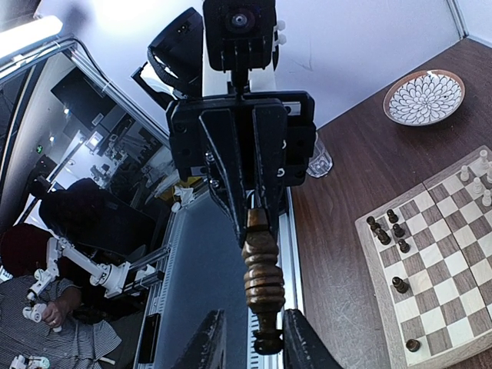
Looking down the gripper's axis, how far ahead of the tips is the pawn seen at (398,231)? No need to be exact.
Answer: approx. 24 centimetres
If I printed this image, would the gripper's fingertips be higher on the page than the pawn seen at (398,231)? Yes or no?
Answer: no
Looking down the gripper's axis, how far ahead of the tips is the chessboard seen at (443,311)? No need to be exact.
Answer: approx. 10 centimetres
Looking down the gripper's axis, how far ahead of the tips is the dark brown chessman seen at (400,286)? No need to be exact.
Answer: approx. 15 centimetres
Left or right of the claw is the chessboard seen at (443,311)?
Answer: right
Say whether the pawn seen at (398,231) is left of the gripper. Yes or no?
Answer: no
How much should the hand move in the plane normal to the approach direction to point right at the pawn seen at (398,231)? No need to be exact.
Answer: right: 23 centimetres, down: 13 centimetres
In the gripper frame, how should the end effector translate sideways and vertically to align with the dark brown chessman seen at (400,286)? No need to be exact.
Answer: right: 20 centimetres, down: 16 centimetres
